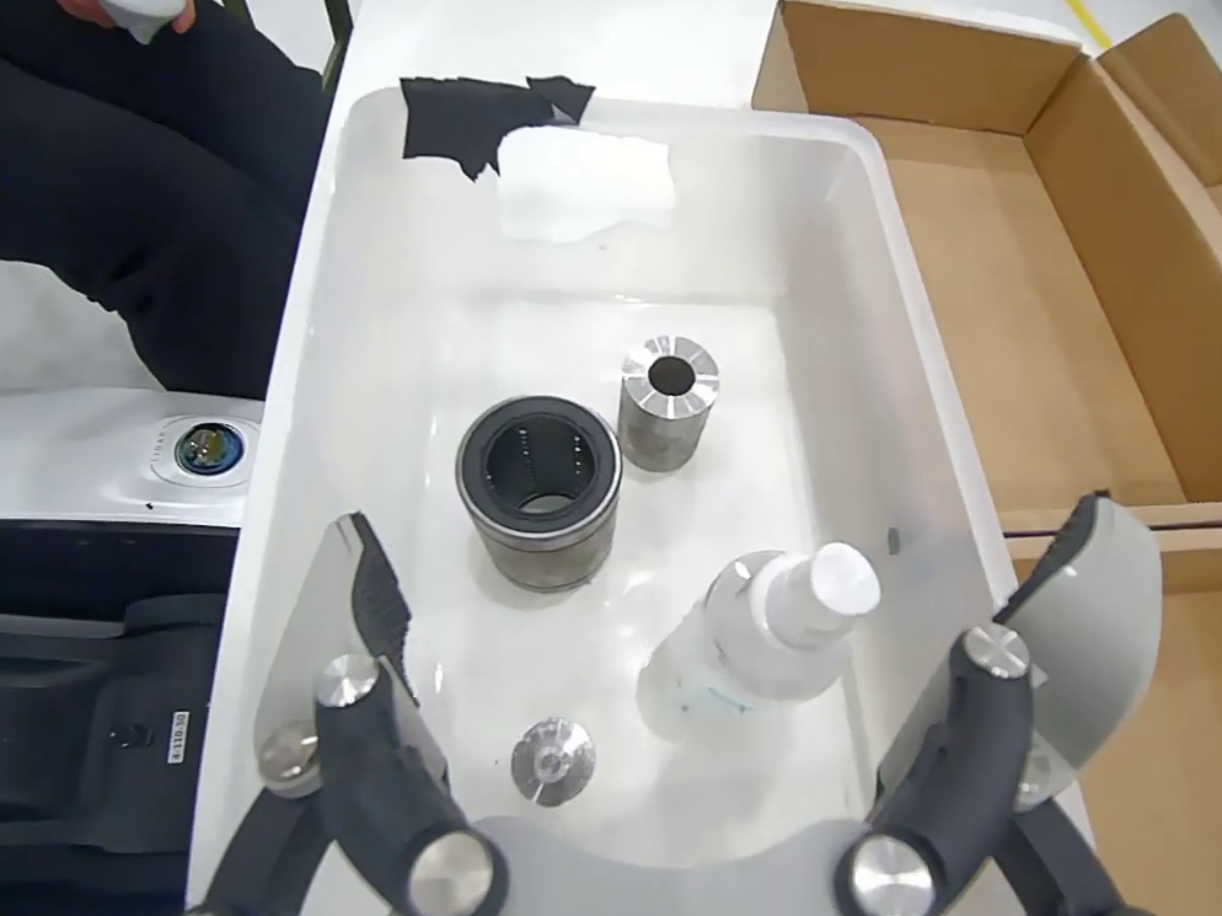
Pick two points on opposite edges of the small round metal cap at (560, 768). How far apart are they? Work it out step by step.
Physical size ≈ 2.4 cm
Edges: (525, 733), (582, 791)
Size in the image = sqrt((582 - 525)^2 + (791 - 733)^2) = 81 px
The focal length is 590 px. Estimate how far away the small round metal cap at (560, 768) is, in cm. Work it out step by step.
Distance = focal length * physical size / size in the image = 590 * 2.4 / 81 = 17.5 cm
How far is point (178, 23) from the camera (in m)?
0.410
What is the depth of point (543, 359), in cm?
27.9
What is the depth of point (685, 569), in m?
0.250
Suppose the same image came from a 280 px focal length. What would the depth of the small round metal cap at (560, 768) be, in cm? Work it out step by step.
Distance = focal length * physical size / size in the image = 280 * 2.4 / 81 = 8.3 cm
